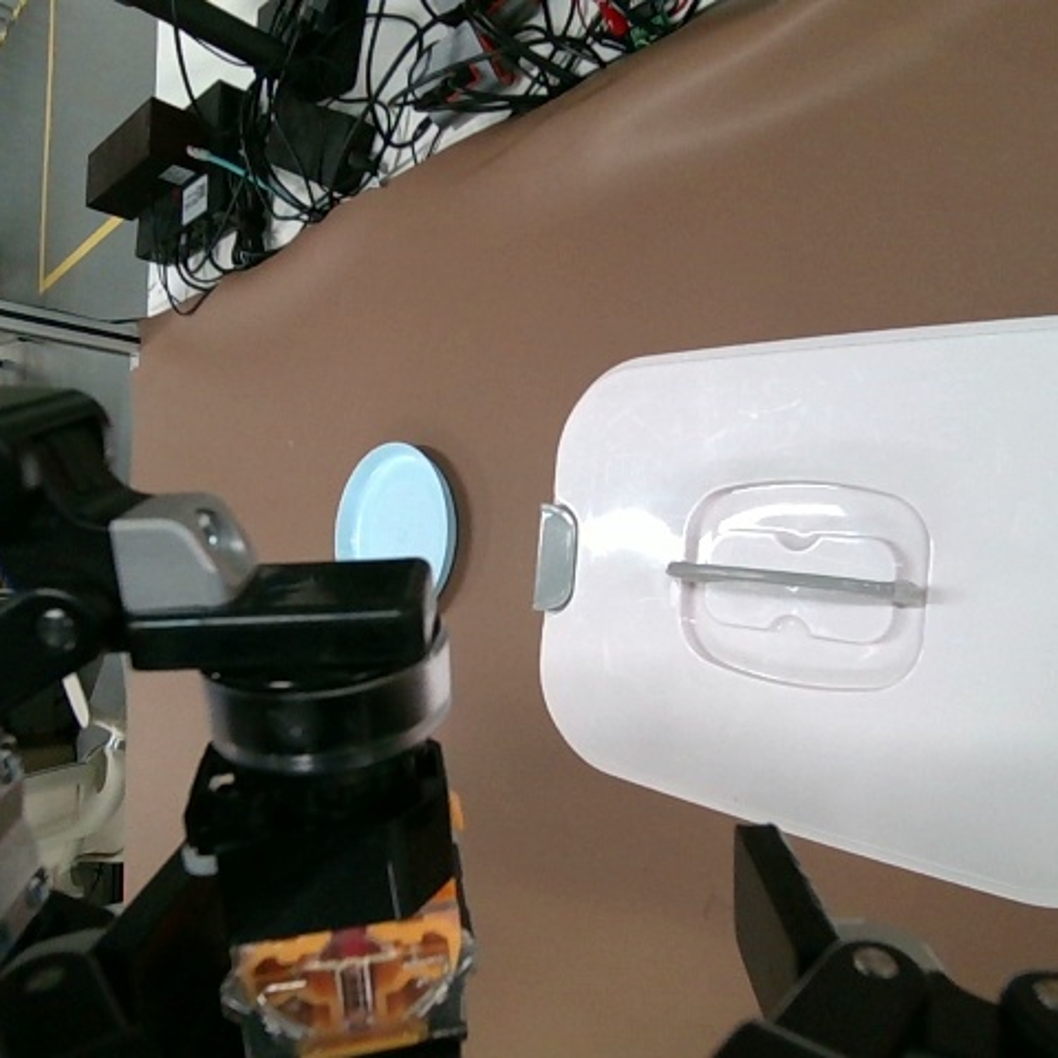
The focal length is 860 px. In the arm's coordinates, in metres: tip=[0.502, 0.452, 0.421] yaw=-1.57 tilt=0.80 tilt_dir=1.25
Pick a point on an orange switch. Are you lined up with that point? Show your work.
Orange switch: pixel (349, 986)
Where the gripper would land if lowered straight down: (486, 842)
Offset right in the picture ≈ -0.013 m
Offset up in the picture ≈ -0.023 m
Picture right, in the arm's axes = (cos(yaw), sin(yaw)) = (cos(-1.57), sin(-1.57)) = (0.001, -1.000)
Picture up, in the arm's axes = (-sin(yaw), cos(yaw)) = (1.000, 0.001)
Move = offset right · picture right + offset up · picture up = -0.013 · (0.001, -1.000) + (-0.023) · (1.000, 0.001) = (-0.023, 0.013) m
Goal = tip + move = (0.502, 0.452) + (-0.023, 0.013) = (0.479, 0.465) m
Length of the move = √((-0.023)² + 0.013²) = 0.026 m
Lined up (within 0.02 m)? 0.026 ≥ 0.02, so no
